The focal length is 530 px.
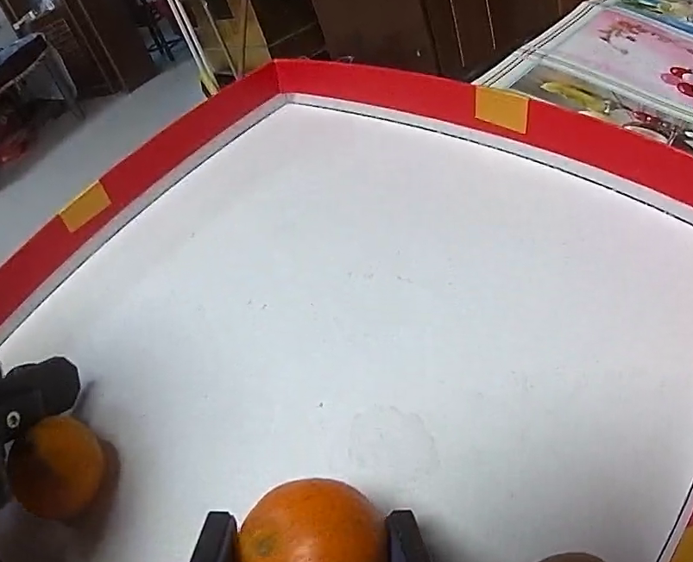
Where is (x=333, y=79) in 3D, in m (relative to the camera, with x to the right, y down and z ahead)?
(-0.005, -0.108, 0.268)

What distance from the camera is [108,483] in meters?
0.145

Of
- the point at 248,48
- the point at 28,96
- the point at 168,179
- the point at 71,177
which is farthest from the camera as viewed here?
the point at 28,96

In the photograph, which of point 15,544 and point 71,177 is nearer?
point 15,544

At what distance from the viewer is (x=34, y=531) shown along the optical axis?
0.137 m

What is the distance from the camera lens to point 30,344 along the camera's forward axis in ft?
0.658

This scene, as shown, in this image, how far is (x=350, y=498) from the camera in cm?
9.9

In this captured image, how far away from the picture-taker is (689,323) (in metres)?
0.148

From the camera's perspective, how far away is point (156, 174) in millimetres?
250

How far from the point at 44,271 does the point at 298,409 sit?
0.147m

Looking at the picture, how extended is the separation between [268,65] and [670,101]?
0.232m

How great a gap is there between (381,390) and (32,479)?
10.5 cm

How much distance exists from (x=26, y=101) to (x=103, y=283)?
4.284m

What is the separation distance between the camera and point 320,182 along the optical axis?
231 mm

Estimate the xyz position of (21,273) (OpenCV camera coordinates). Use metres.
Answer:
(-0.145, -0.010, 0.209)

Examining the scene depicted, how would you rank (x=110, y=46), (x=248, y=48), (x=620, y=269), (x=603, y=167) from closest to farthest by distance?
(x=620, y=269)
(x=603, y=167)
(x=248, y=48)
(x=110, y=46)

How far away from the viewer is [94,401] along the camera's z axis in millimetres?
169

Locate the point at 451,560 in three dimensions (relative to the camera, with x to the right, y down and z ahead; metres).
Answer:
(0.027, 0.066, 0.113)

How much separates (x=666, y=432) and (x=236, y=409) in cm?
12.8

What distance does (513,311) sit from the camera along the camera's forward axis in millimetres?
163

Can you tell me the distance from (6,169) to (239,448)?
12.655 feet

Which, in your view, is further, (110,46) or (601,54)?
(110,46)

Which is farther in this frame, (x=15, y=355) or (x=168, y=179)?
(x=168, y=179)
